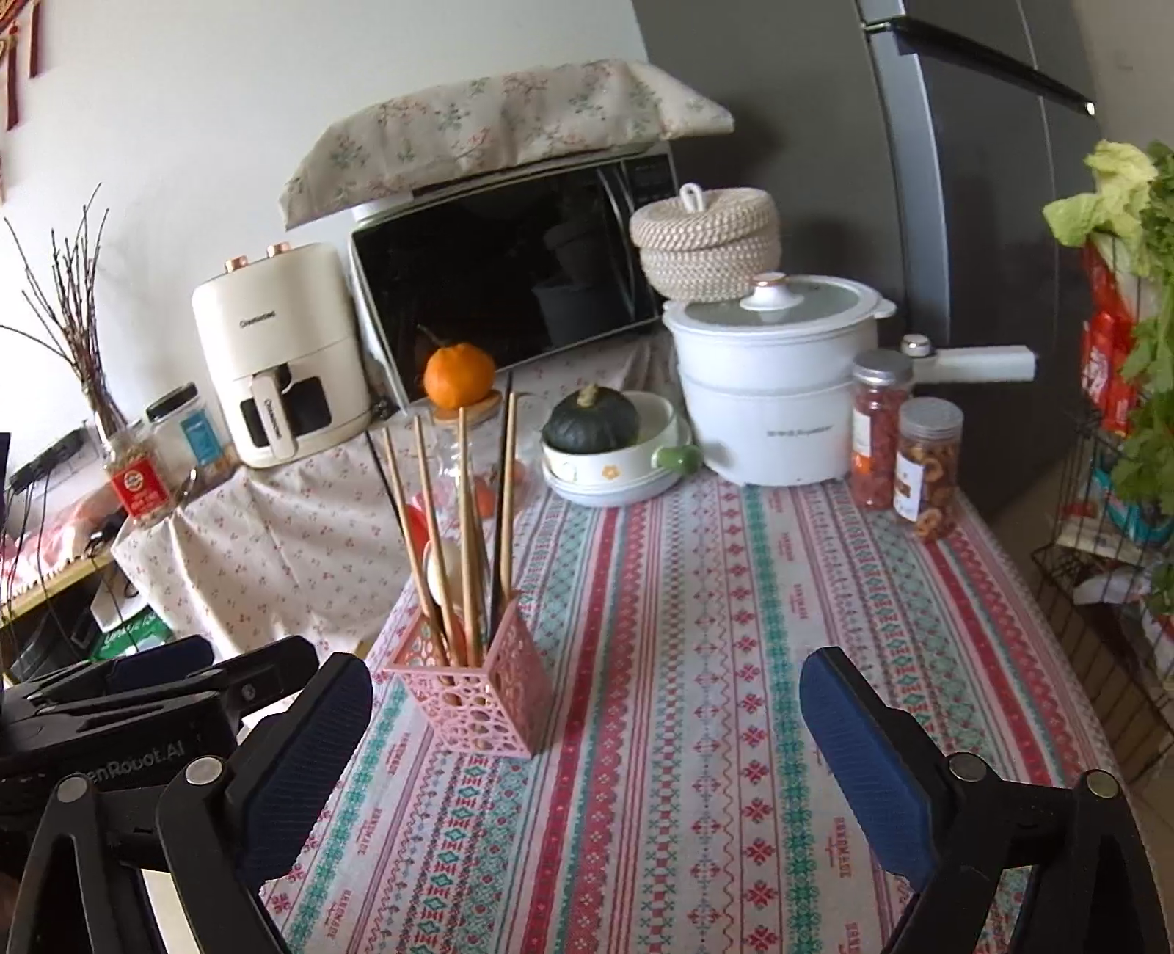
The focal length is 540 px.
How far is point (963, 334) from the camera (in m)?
0.587
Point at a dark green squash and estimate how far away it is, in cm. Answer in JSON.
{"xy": [593, 419], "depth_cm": 57.7}
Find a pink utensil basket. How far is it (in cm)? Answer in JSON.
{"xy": [491, 710], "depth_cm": 32.7}
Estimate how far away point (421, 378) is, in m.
0.683
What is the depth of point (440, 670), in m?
0.309
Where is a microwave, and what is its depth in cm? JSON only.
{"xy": [519, 263], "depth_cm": 67.4}
